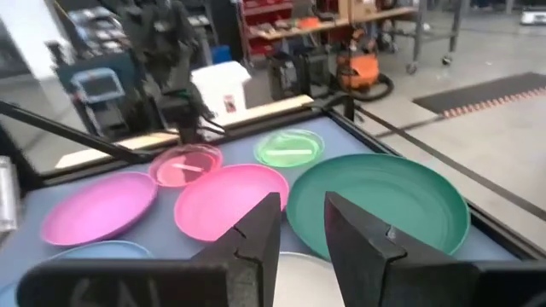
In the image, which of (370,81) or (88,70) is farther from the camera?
(370,81)

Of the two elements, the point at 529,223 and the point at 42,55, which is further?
the point at 42,55

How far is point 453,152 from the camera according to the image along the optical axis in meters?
1.863

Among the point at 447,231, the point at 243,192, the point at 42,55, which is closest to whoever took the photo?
the point at 447,231

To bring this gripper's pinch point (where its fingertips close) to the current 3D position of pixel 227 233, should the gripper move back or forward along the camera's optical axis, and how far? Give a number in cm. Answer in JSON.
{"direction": "back", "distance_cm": 3.7}

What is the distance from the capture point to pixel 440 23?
3.976m

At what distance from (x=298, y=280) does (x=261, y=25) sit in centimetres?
374.0

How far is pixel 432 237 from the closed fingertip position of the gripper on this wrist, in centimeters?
34.3

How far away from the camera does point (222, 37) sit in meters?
3.642

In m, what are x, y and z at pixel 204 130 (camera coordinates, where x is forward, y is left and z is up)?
(0.696, 0.175, 0.061)

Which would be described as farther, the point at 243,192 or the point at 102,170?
the point at 102,170

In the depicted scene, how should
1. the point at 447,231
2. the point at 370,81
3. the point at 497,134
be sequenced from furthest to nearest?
the point at 370,81
the point at 497,134
the point at 447,231

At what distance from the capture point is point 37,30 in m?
3.399

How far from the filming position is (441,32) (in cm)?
327.8

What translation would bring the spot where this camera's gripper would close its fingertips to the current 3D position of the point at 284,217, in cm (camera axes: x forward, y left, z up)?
(32.9, -0.6, -8.0)

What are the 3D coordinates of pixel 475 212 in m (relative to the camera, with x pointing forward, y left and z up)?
(0.379, -0.278, -0.079)

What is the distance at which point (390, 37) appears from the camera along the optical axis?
3.686m

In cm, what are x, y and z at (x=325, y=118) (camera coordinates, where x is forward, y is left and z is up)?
(72.2, -13.3, 9.5)

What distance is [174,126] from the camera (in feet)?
2.138

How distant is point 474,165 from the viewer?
1716mm

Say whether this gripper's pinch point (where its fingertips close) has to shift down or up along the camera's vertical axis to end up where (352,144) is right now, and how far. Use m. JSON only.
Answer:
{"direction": "up", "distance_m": 0.042}

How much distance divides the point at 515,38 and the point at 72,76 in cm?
524.4

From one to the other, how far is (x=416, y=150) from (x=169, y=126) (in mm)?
1786

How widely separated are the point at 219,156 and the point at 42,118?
358 mm

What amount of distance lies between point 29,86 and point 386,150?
491.8cm

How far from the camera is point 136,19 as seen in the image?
0.412 m

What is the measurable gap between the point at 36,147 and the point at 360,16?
342.8cm
